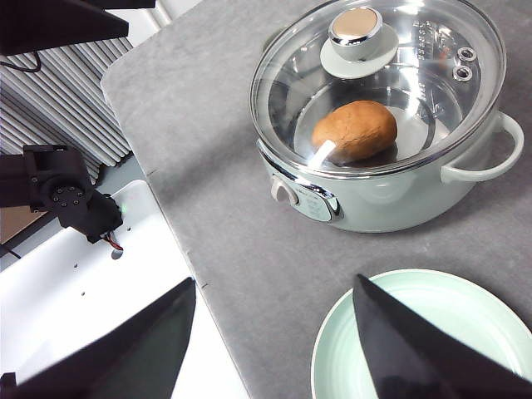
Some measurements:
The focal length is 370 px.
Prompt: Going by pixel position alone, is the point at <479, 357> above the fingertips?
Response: No.

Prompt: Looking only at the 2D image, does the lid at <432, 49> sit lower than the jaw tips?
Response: No.

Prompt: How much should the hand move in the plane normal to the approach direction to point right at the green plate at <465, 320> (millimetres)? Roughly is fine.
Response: 182 millimetres to the right and 165 millimetres down to line up with the green plate at <465, 320>.

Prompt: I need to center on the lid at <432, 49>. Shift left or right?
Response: Looks like right.

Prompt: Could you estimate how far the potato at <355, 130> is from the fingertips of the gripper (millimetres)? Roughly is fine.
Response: Distance is 295 millimetres.

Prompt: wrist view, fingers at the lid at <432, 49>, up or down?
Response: Go up.

